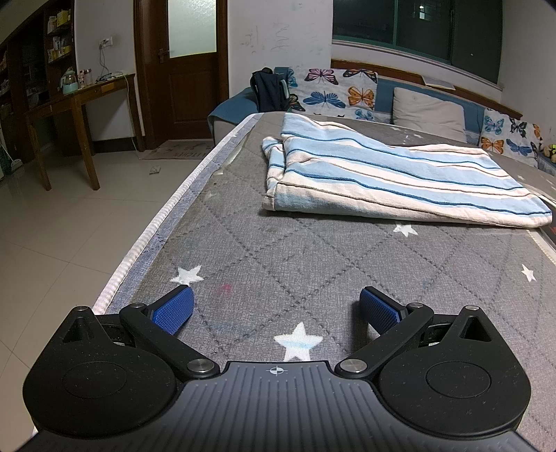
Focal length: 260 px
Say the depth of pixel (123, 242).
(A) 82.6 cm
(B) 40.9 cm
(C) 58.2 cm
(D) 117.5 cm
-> D
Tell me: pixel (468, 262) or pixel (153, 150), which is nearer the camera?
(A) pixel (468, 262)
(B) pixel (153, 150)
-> A
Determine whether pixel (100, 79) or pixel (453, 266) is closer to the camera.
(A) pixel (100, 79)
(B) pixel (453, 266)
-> B
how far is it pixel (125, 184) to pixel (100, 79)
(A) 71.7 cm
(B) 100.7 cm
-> B
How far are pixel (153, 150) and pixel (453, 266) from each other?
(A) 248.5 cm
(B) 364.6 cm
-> A
